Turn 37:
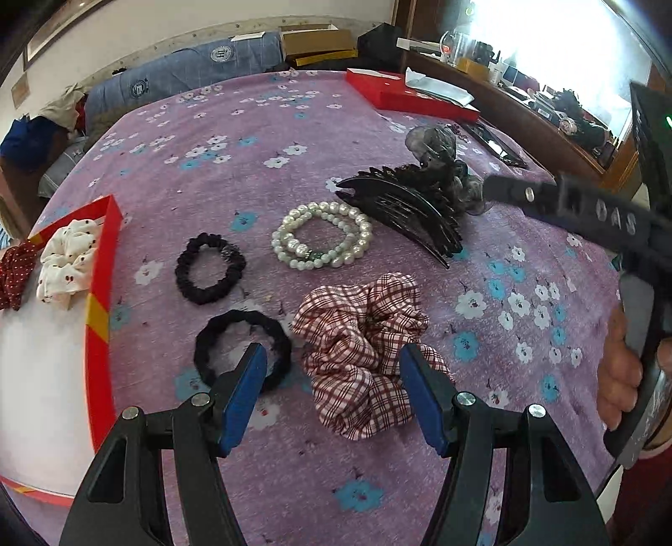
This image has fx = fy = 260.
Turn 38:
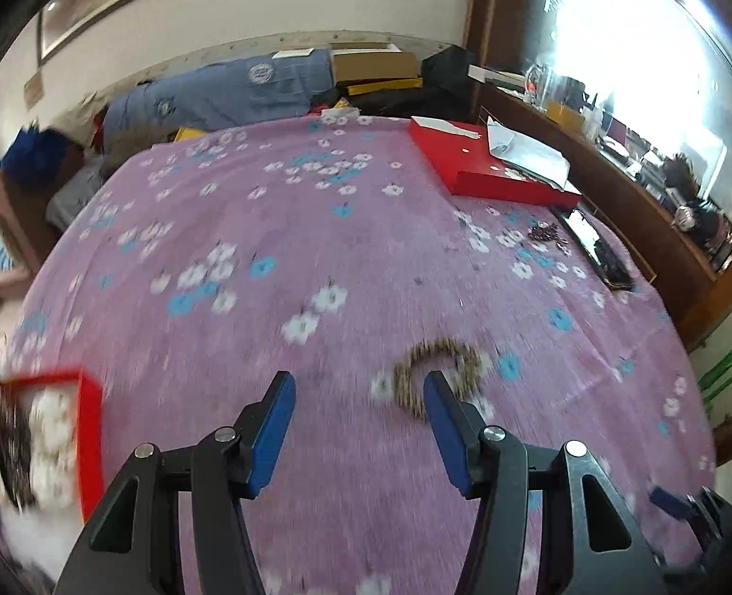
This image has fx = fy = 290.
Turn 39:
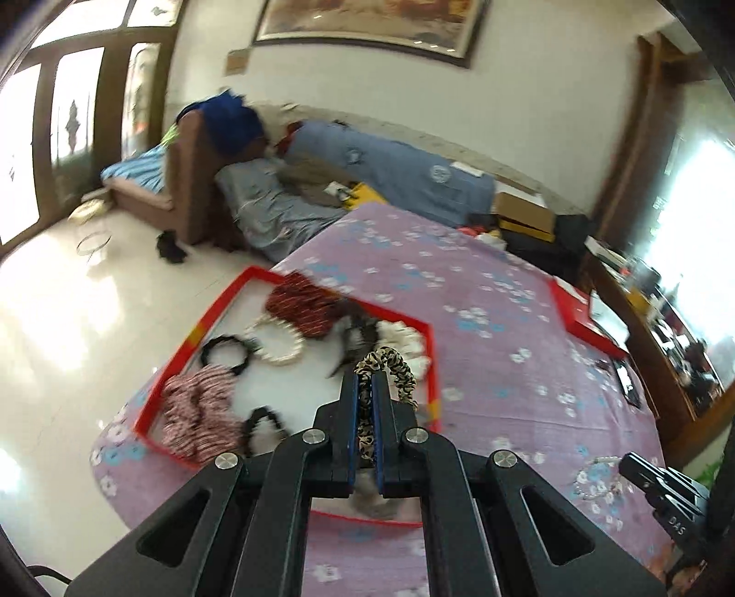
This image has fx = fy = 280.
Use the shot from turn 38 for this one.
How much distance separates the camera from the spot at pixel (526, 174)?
0.344 m
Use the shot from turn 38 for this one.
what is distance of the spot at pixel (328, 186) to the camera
0.330 m
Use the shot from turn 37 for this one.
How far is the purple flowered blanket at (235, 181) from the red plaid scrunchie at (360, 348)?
0.203 m
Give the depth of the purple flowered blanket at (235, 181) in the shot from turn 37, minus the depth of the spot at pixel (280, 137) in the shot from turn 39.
-1.521 m
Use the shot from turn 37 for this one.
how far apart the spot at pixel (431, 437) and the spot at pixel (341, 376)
0.056 m
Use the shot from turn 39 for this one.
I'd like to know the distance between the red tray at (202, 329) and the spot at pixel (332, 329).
0.158 m
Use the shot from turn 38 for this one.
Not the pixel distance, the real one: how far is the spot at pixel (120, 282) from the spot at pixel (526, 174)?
0.523 m
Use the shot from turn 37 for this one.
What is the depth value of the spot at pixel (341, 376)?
0.117 m
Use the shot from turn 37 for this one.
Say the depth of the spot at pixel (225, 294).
0.159 m
